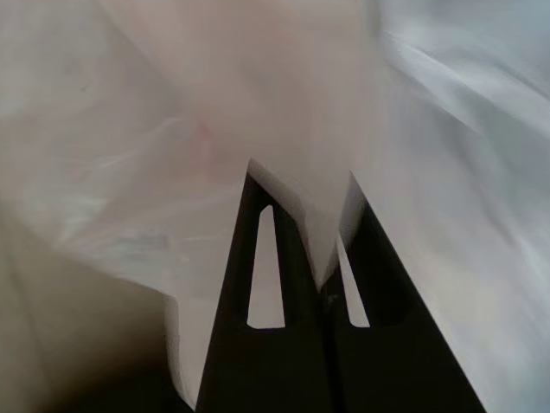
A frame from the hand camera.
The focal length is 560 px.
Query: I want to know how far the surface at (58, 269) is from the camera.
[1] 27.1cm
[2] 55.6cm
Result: [2]
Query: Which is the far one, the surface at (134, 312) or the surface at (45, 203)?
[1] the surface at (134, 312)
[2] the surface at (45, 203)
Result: [1]
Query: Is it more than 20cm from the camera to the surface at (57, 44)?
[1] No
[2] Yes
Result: [2]
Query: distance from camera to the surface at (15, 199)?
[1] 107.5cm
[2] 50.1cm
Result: [2]
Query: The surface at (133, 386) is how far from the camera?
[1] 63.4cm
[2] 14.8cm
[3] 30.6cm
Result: [1]
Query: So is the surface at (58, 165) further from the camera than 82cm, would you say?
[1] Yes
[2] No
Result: [2]
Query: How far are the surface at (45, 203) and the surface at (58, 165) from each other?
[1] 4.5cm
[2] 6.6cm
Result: [1]
